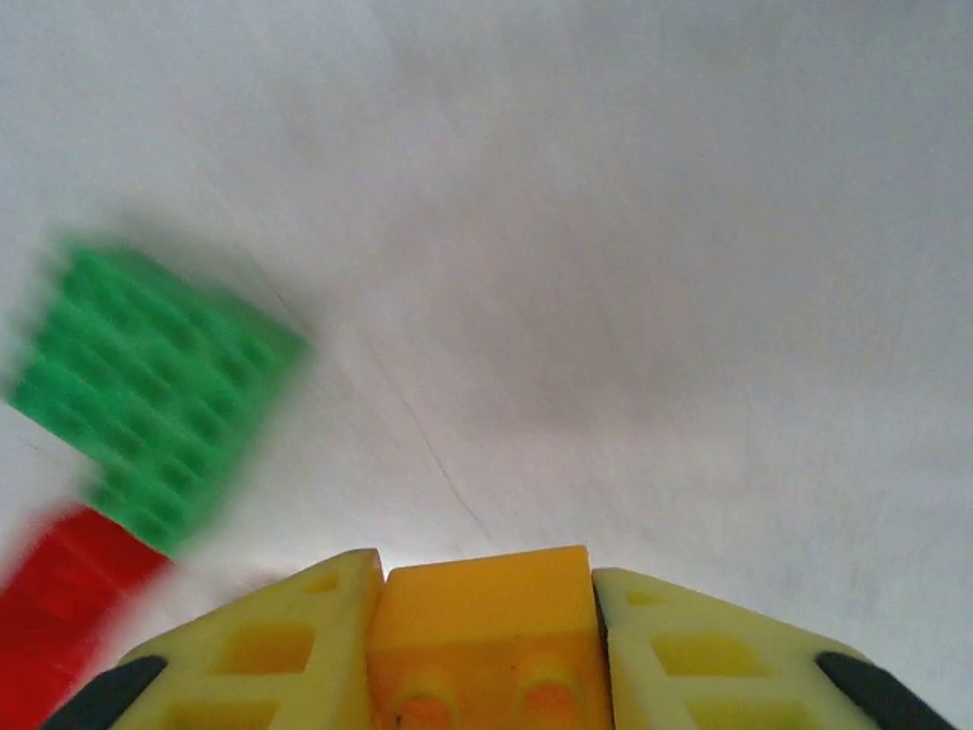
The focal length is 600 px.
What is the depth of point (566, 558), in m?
0.081
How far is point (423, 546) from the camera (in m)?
0.163
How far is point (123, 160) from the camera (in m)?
0.161
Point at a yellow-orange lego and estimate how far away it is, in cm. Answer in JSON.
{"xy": [482, 630], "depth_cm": 7.0}
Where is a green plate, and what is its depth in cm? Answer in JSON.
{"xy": [154, 390], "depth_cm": 14.7}
